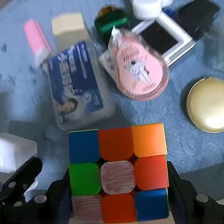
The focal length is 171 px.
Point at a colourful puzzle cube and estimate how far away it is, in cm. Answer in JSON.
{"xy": [117, 147], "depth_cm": 9.2}
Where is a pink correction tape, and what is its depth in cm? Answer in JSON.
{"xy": [139, 72], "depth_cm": 14.4}
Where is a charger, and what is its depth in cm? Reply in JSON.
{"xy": [9, 152], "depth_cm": 14.8}
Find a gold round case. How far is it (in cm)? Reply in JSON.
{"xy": [212, 104], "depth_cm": 14.6}
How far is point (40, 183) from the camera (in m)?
0.208
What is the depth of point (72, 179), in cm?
8.9
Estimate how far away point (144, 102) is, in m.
0.177
